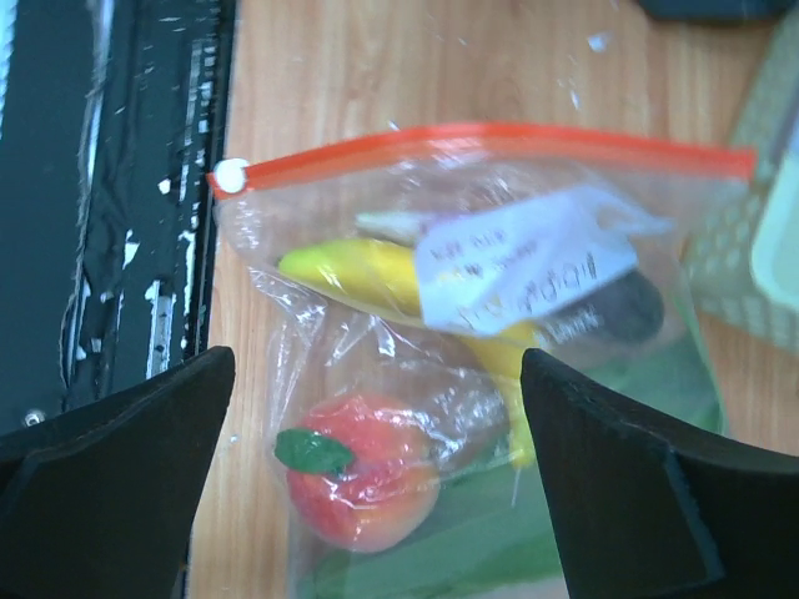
In centimetres, what is the displacement from the camera's optical center to the yellow banana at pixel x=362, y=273? Use the axes x right, y down, z forward. (-1.7, -1.1, 24.4)
Report x, y, z in centimetres for the white label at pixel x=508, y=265, relative to the camera, with axes x right, y down, z forward. (4.4, -1.2, 19.0)
